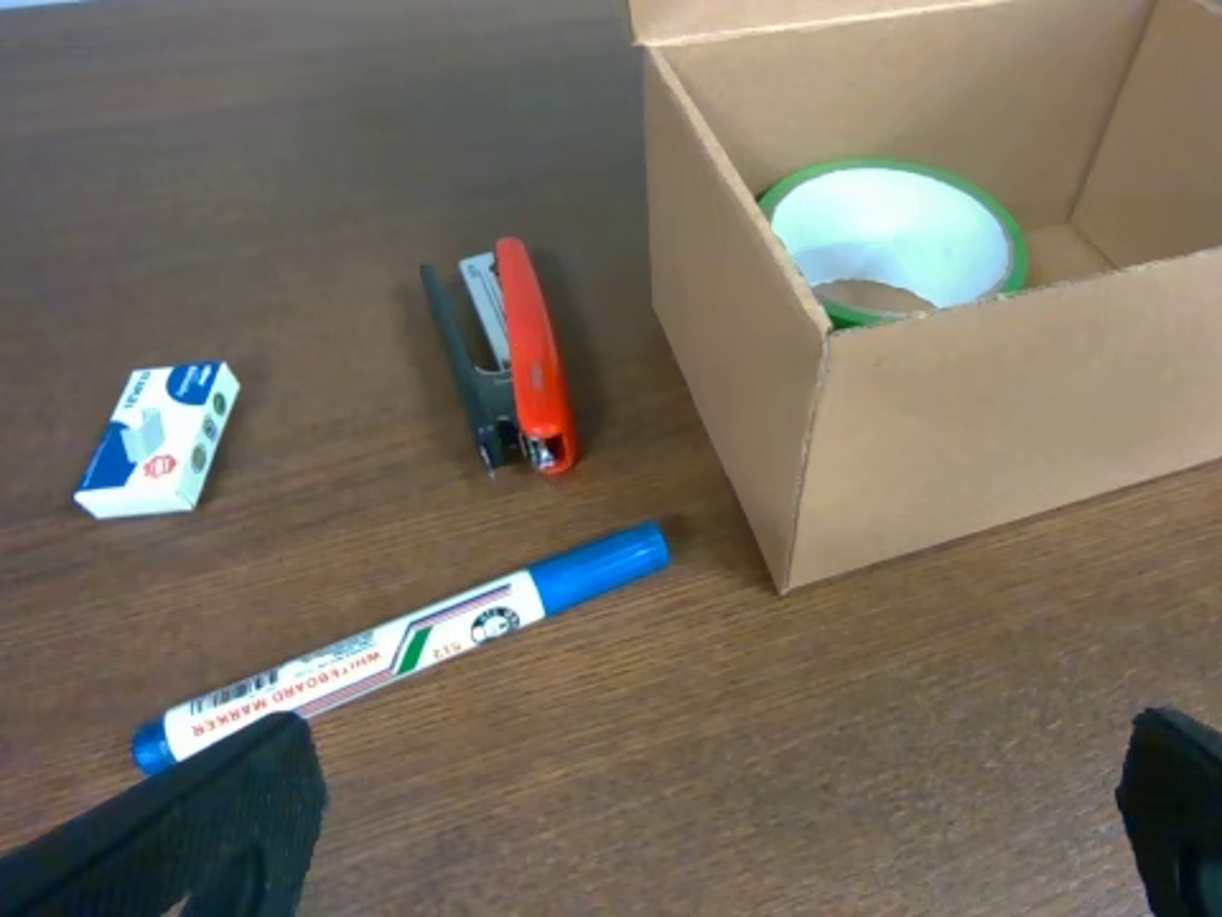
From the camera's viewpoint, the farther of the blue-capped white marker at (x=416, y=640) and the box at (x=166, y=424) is the box.
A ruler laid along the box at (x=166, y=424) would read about 5 cm.
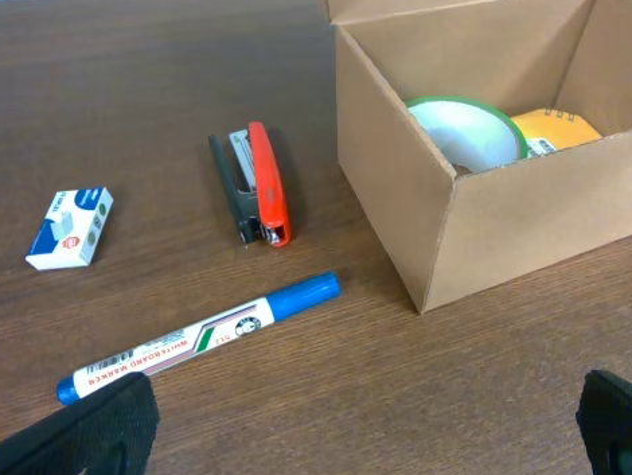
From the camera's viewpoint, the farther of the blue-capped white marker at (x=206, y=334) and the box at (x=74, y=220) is the box.
